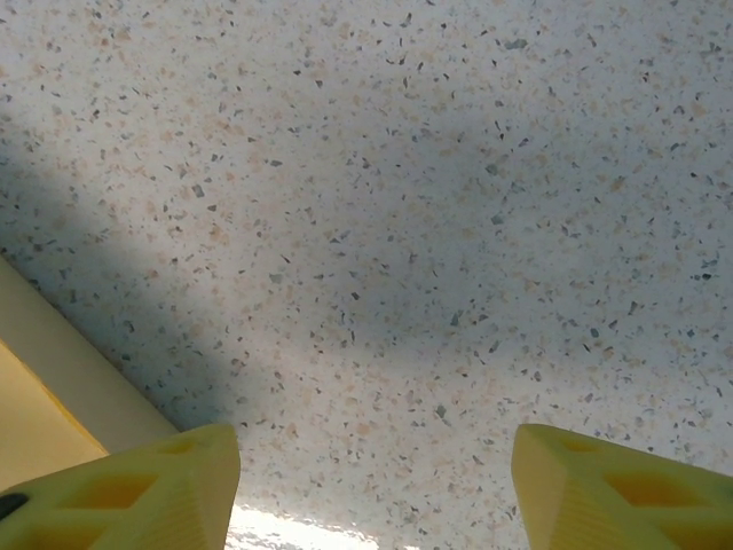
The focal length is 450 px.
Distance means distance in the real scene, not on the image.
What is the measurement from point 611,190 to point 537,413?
0.263ft

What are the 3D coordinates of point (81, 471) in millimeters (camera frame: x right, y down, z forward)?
(-46, 31, 71)

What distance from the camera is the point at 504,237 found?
0.153 metres

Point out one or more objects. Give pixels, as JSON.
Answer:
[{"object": "box", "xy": [40, 401]}]

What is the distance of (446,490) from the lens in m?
0.152

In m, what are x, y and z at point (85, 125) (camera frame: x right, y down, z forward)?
(-0.098, -0.053, 0.154)

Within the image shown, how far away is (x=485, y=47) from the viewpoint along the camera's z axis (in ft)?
0.504

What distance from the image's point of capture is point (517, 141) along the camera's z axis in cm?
15.3

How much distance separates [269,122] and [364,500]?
133 millimetres

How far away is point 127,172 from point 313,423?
0.352 feet

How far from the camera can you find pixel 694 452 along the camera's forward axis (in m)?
0.152

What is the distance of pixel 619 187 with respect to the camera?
6.03 inches

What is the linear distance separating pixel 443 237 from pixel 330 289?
0.139 ft

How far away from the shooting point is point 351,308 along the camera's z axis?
15.3 centimetres

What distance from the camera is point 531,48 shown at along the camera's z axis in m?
0.154
